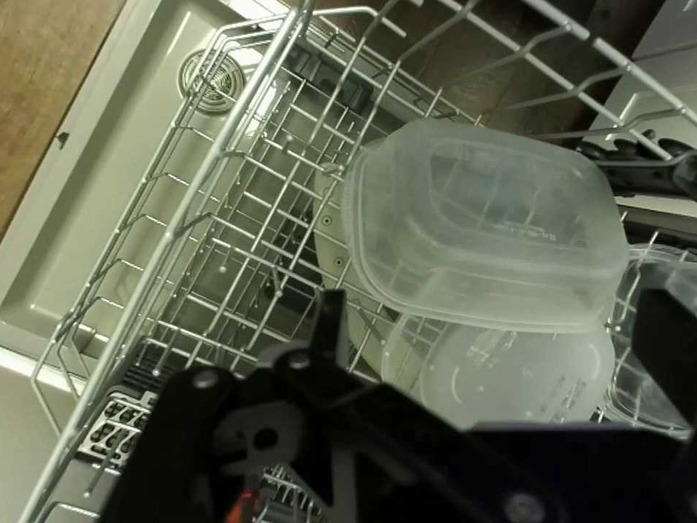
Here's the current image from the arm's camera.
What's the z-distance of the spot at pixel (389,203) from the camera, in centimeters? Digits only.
34.4
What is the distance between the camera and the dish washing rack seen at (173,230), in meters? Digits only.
0.279
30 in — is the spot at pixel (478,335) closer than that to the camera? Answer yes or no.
yes
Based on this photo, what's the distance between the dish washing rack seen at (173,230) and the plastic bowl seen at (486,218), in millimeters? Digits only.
189
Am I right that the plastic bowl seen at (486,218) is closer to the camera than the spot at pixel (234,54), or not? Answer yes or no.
yes
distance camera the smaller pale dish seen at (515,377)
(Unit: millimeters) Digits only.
377
